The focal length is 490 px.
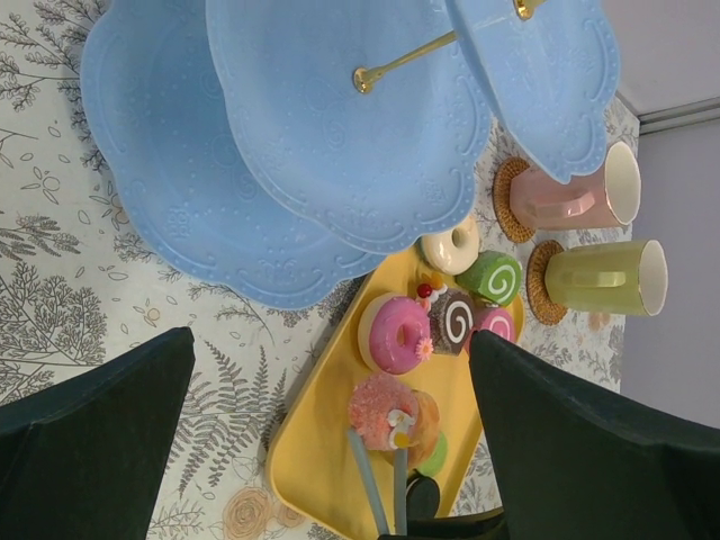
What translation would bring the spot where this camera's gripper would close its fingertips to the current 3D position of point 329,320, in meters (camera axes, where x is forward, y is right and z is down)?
(0.242, -0.017, 0.020)

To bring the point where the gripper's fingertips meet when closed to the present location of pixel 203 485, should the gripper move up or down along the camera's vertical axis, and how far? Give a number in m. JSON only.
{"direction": "down", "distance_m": 0.124}

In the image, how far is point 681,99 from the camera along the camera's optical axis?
823 mm

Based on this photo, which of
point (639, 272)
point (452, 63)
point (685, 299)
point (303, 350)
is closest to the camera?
point (452, 63)

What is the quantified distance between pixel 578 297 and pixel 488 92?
1.538 feet

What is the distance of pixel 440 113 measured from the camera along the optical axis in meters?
0.32

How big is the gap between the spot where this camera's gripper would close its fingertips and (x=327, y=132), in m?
0.15

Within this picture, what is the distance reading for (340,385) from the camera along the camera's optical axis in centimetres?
39.2

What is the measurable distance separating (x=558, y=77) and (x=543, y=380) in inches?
7.01

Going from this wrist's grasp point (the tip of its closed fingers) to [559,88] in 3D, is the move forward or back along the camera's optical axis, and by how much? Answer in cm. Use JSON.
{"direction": "forward", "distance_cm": 7.8}

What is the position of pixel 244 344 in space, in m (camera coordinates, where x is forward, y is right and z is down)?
(0.339, -0.082, 0.053)

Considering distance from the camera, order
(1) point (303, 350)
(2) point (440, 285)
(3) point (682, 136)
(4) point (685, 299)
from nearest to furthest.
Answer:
(1) point (303, 350)
(2) point (440, 285)
(4) point (685, 299)
(3) point (682, 136)

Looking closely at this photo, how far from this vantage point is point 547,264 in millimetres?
608

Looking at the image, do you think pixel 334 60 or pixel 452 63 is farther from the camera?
pixel 452 63

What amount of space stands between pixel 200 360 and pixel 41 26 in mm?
217

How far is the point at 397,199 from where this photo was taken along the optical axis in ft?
0.94

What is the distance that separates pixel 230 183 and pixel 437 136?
0.14 meters

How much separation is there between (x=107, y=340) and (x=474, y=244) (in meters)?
0.33

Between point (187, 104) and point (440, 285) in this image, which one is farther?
point (440, 285)

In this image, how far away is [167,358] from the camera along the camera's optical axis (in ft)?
0.41

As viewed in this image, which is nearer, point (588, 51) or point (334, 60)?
point (588, 51)

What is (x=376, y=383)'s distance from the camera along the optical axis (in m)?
0.35

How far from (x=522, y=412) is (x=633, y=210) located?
1.529ft

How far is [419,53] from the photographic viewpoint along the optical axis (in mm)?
248

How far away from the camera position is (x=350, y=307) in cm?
39.4

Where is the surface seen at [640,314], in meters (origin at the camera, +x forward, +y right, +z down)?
(0.527, 0.300, 0.048)

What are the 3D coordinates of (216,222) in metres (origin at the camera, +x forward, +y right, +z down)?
(0.320, -0.096, -0.032)
